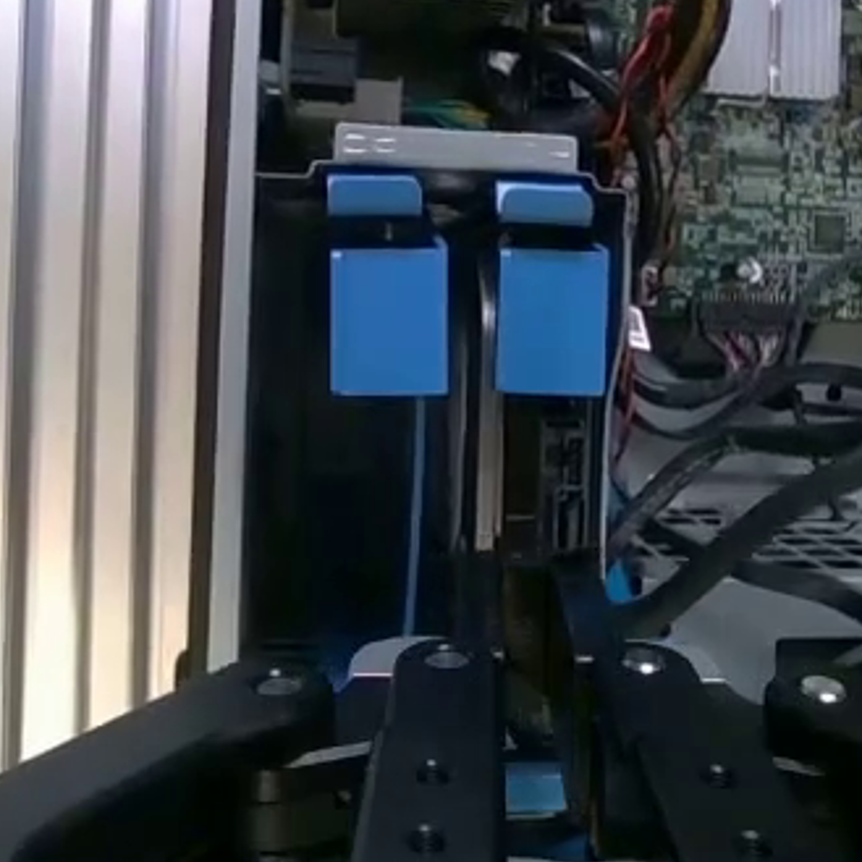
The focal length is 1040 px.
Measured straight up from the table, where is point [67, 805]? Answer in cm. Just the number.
24.5
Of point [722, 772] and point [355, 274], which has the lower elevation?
point [355, 274]
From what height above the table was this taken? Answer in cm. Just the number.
33.2
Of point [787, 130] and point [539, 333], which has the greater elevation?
point [539, 333]
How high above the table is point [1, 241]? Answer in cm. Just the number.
0.0
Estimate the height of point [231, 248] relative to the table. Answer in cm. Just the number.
16.1
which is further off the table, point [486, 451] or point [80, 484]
point [486, 451]
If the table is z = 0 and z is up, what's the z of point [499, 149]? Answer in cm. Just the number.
15.0
